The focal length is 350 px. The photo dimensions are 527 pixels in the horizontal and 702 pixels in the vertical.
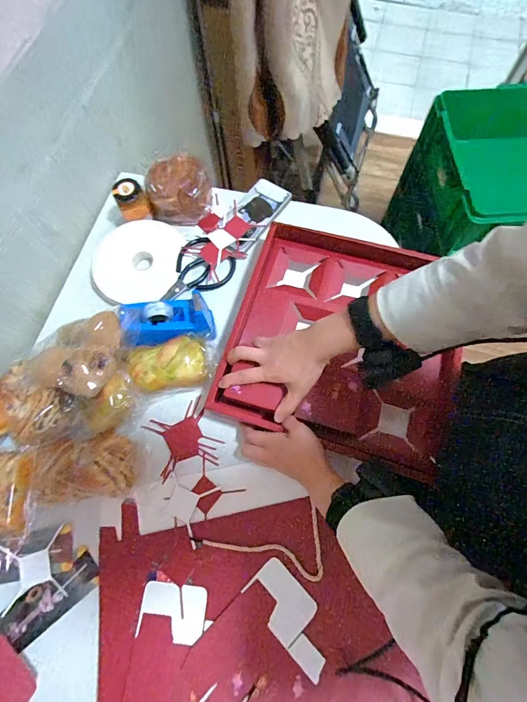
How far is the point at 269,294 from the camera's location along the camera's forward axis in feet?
1.920

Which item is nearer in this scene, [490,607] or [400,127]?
[490,607]

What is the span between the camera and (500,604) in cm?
26.7

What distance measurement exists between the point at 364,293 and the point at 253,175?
2.961 ft

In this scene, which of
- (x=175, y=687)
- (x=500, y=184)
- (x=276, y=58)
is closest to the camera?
(x=175, y=687)

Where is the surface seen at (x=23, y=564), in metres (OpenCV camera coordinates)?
(-0.333, 0.295, 0.486)

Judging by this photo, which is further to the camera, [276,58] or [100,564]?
[276,58]

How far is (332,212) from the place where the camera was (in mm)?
686

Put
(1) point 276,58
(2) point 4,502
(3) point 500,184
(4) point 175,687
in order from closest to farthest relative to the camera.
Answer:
1. (4) point 175,687
2. (2) point 4,502
3. (1) point 276,58
4. (3) point 500,184

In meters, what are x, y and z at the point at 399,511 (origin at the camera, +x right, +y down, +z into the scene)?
(0.141, 0.166, 0.364)

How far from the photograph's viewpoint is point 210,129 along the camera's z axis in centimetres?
112.7

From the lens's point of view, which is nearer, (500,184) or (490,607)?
(490,607)

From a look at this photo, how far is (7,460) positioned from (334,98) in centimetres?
118.6

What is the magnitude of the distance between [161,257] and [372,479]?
20.38 inches

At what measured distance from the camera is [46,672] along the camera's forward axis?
43.9 cm

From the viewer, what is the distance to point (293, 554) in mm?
475

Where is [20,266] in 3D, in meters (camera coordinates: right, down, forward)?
(-0.377, -0.131, 0.544)

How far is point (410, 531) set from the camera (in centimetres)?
34.3

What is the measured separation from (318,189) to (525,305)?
4.006 ft

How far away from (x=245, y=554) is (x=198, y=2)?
3.600 feet

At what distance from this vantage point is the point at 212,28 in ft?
2.721

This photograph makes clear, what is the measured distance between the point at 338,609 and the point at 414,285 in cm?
40.9

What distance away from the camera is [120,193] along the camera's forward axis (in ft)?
1.980
